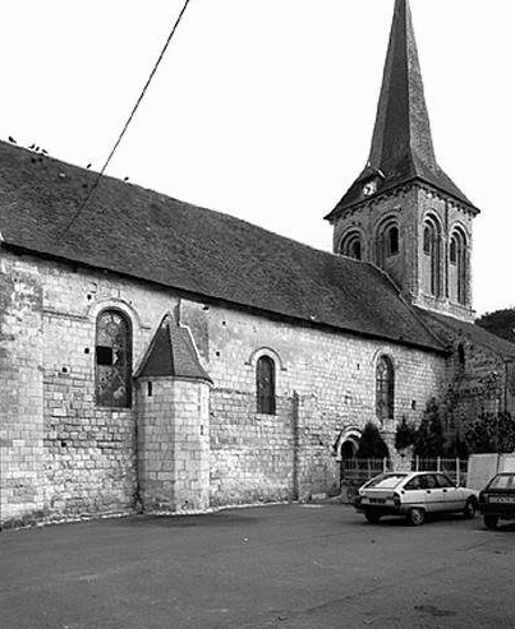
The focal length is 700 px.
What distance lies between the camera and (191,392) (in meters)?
19.7

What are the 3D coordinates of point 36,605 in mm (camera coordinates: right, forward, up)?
(-2562, 8088, -3373)

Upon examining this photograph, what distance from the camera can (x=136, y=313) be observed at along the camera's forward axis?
65.3 ft

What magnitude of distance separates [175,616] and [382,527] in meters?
9.38

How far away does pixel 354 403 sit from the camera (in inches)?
1047

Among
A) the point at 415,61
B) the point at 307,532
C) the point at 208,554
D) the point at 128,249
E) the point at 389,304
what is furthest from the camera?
the point at 415,61

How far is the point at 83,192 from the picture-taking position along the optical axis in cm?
2194

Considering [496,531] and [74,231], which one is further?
[74,231]

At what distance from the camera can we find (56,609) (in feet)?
25.8

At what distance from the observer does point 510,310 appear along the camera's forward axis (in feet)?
220

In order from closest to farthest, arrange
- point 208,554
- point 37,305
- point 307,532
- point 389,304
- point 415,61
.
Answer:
point 208,554, point 307,532, point 37,305, point 389,304, point 415,61

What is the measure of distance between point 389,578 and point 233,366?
13.0 metres

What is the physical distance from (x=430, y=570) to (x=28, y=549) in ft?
23.4

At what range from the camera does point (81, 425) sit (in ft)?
59.8

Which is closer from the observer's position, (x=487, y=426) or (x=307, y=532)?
(x=307, y=532)

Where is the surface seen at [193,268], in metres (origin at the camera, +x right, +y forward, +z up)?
(-2.07, 22.48, 1.49)

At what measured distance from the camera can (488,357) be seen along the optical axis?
29.9 meters

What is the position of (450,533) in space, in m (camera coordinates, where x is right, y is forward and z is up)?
(4.02, 14.80, -4.58)

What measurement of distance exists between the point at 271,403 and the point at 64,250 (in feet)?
29.9

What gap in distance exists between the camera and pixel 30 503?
54.9 ft

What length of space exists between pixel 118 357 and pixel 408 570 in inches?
448

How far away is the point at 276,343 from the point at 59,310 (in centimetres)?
828

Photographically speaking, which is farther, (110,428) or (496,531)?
(110,428)
